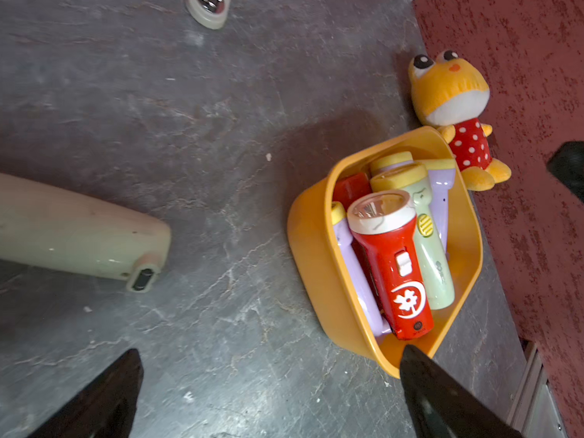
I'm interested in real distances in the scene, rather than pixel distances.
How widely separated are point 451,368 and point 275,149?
0.352 m

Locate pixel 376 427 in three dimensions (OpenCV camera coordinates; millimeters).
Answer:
(80, 186, 260)

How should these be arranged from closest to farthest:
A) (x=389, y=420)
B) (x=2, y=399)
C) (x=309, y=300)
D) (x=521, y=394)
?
(x=2, y=399) → (x=309, y=300) → (x=389, y=420) → (x=521, y=394)

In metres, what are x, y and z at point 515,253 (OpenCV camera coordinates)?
(0.438, 0.062, 0.554)

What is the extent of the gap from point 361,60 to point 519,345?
553 mm

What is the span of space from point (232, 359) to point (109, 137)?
0.165m

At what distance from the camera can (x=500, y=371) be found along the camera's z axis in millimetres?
450

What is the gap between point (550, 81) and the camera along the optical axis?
0.464 m

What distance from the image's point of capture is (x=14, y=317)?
0.392ft

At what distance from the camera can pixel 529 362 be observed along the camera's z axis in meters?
0.530

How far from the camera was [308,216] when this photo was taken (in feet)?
0.659

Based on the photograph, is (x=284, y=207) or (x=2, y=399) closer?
(x=2, y=399)

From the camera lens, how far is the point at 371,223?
0.192 m

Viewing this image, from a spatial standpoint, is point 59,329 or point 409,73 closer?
point 59,329

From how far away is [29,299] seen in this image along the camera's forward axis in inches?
4.87

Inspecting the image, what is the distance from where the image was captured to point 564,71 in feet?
1.476

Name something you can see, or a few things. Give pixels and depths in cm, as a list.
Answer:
- box [308, 240]: 20.2 cm

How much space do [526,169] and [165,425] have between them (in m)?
0.651
